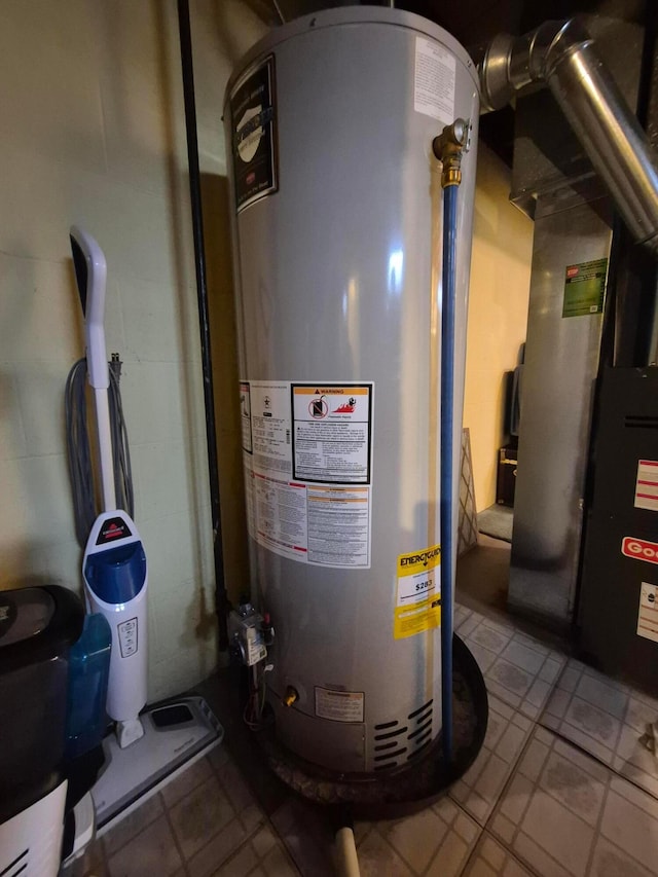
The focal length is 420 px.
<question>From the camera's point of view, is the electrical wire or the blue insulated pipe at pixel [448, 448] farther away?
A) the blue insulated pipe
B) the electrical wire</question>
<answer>B</answer>
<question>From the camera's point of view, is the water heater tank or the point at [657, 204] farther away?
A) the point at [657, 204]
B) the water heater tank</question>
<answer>A</answer>
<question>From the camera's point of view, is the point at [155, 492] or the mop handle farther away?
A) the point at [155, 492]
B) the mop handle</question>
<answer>A</answer>
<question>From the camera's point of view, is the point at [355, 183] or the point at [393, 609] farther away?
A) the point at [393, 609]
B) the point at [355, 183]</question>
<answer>A</answer>
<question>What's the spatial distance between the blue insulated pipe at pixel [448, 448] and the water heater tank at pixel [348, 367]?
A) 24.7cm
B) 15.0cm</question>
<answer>A</answer>
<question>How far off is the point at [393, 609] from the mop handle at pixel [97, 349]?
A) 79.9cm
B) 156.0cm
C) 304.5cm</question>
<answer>A</answer>
